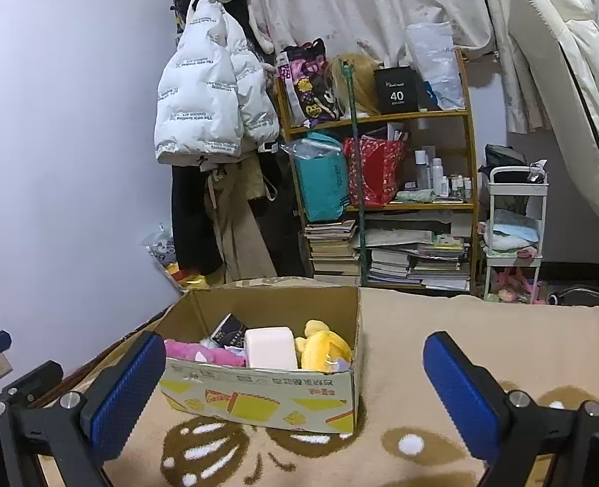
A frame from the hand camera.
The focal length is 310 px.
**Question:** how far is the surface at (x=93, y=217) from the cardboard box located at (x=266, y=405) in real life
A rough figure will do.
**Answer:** About 1143 millimetres

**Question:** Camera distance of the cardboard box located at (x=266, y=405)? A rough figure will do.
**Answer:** About 289 millimetres

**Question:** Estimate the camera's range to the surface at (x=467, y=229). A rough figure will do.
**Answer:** About 1035 millimetres

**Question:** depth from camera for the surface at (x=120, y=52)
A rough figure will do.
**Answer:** About 1028 millimetres

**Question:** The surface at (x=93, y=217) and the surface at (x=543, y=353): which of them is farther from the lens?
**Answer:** The surface at (x=93, y=217)

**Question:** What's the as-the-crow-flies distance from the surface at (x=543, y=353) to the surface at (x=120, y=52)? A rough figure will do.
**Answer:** About 1710 millimetres

